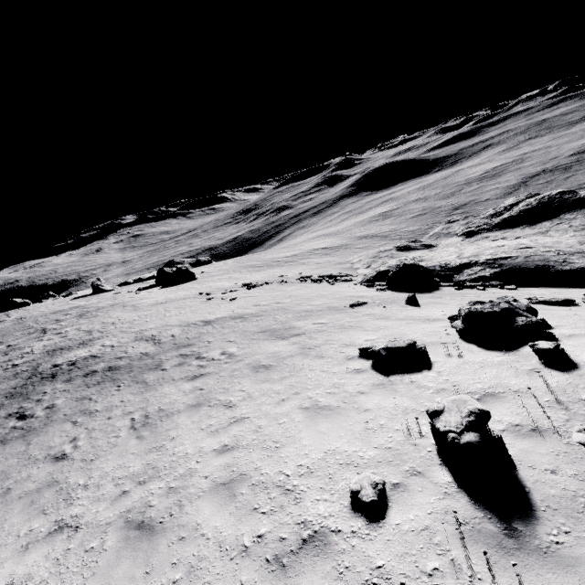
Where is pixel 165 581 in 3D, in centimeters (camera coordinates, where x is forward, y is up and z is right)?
(420, -415, -182)

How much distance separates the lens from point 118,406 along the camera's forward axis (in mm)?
10836

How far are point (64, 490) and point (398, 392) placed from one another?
859cm

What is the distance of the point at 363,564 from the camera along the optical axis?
3.48 m

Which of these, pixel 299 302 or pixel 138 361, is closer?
pixel 138 361

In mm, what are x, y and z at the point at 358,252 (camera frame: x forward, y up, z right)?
(44844, 6096, 10160)

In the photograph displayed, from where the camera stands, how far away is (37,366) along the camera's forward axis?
707 inches

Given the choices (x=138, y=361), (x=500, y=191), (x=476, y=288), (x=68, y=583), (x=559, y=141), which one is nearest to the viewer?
(x=68, y=583)

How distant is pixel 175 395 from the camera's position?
10.4 meters

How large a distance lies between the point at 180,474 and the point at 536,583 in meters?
6.06

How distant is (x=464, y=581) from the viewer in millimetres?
3094

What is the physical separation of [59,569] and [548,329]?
12589mm

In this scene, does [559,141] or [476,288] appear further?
[559,141]

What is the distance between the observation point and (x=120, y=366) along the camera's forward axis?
1460 centimetres

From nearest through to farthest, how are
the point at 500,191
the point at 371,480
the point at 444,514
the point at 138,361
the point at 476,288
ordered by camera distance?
the point at 444,514 → the point at 371,480 → the point at 138,361 → the point at 476,288 → the point at 500,191

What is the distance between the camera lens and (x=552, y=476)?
12.9 feet

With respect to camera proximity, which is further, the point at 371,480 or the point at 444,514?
the point at 371,480

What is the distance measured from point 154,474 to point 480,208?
203 feet

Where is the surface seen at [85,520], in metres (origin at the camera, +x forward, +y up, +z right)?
(6.08, -4.74, -4.30)

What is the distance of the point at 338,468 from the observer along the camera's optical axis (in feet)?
16.6

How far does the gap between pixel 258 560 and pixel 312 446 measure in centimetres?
214

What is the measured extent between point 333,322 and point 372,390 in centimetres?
664

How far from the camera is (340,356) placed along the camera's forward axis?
994 cm
